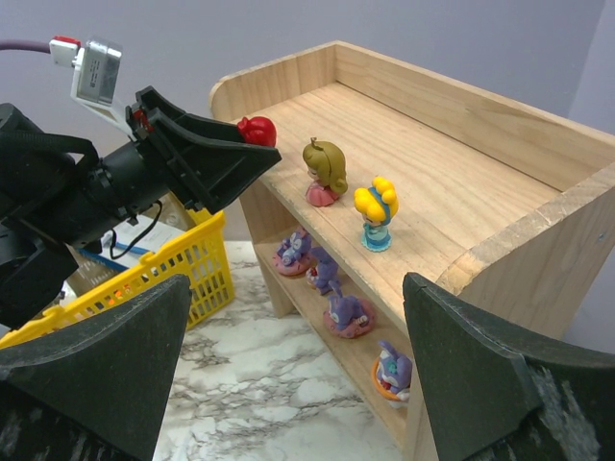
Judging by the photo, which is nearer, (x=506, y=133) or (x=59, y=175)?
(x=59, y=175)

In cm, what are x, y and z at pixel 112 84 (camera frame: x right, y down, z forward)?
(-15.0, -11.3, 28.5)

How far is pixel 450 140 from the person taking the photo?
386 mm

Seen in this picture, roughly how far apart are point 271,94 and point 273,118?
0.144 ft

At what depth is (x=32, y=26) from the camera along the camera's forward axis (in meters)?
0.680

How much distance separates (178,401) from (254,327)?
19.2cm

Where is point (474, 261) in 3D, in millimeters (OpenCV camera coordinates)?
(88, 16, 201)

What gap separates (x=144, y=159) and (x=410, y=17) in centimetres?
50.5

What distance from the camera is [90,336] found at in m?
0.087

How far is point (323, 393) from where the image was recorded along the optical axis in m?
0.648

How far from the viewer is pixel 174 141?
0.305m

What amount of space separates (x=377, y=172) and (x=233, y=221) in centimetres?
63.3

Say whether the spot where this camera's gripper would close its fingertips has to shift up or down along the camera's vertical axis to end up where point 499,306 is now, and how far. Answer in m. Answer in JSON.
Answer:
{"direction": "down", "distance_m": 0.028}

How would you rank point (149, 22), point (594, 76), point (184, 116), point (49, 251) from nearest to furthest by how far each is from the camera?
1. point (49, 251)
2. point (184, 116)
3. point (594, 76)
4. point (149, 22)

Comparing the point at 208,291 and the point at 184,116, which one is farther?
the point at 208,291

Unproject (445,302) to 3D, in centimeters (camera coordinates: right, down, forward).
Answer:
(3.9, 2.0, 10.8)

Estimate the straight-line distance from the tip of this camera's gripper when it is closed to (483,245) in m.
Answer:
0.119

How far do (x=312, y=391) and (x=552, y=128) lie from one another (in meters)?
0.540

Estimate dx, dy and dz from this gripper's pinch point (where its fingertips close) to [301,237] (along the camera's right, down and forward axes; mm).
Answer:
(-7, -12, 403)

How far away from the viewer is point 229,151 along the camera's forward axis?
33.1cm

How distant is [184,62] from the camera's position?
27.37 inches

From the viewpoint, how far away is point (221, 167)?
0.336 metres

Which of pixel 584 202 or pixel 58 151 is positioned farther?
pixel 58 151

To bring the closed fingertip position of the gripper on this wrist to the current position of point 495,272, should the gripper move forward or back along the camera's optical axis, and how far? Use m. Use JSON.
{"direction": "forward", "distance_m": 0.058}

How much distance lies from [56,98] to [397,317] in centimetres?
86.7

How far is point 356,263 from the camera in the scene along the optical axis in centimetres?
28.2

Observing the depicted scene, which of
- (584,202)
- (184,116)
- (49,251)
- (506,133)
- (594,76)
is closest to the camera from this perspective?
(584,202)
